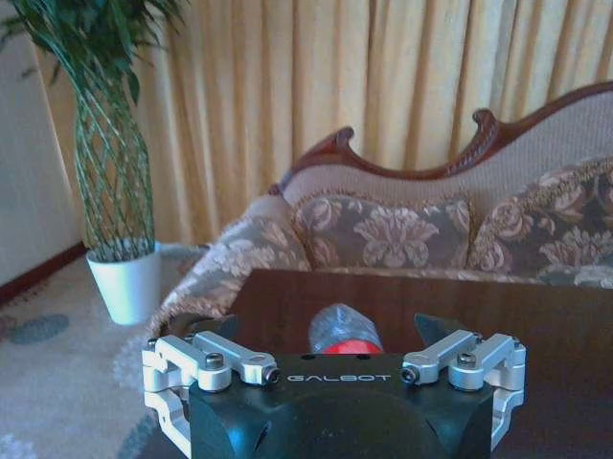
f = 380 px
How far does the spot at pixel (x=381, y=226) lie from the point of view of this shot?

It's about 143.2 cm away.

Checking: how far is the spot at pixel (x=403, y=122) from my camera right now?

204.9 cm.

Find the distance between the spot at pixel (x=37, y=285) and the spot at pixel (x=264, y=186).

About 142.7 cm, straight-line.

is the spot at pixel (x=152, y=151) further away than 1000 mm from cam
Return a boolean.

True

